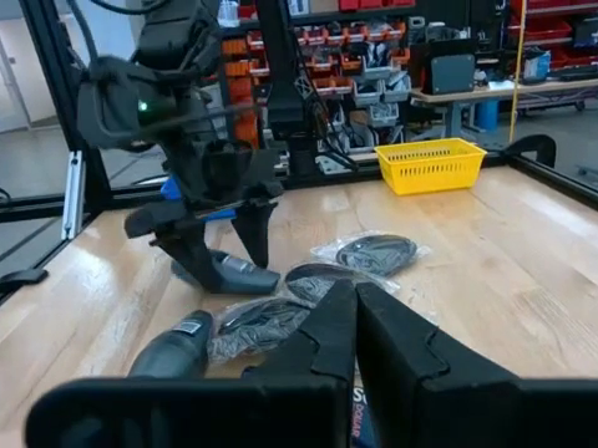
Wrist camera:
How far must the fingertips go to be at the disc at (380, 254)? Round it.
Looks like 0.35 meters.

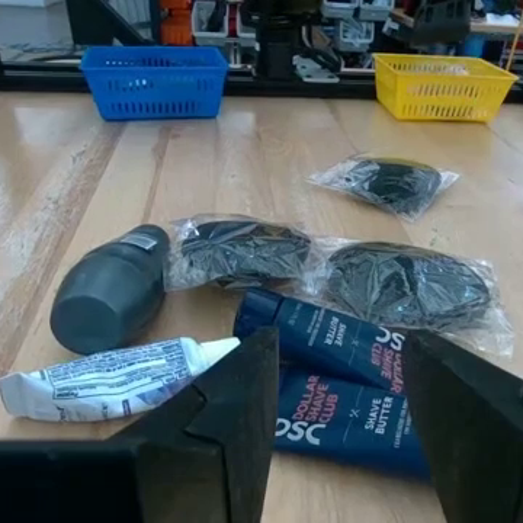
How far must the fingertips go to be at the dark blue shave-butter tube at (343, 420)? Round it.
Looks like 0.09 meters.

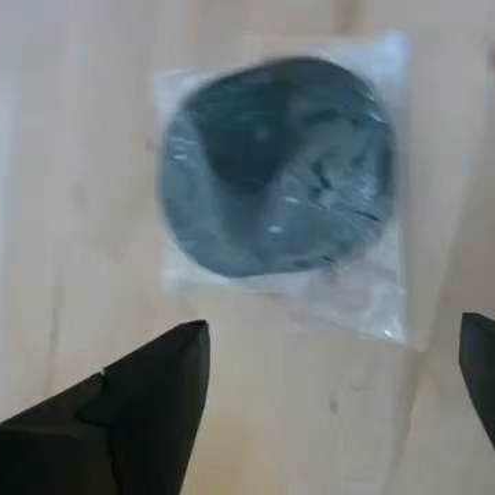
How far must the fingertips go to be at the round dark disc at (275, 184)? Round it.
Looks like 0.07 meters.

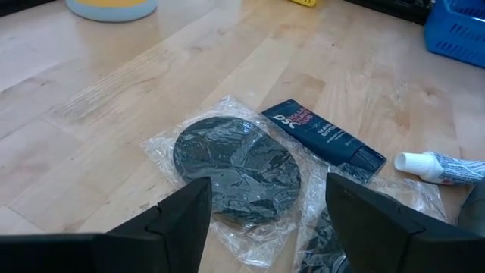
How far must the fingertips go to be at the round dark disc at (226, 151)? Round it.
Looks like 0.08 meters.

